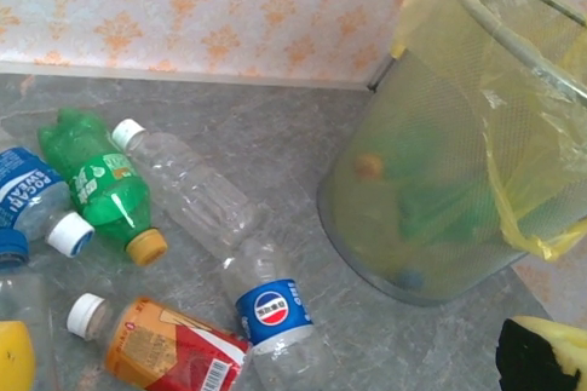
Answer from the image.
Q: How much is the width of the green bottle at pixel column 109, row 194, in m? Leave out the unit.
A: 0.056
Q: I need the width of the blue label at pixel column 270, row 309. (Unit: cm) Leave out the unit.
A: 5.0
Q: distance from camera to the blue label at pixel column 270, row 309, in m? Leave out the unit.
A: 0.379
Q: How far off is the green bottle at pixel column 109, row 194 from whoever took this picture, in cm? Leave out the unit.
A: 39.4
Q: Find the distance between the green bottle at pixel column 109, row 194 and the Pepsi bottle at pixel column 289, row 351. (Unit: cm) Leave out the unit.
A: 19.1
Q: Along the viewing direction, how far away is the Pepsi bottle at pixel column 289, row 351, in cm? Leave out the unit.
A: 36.4
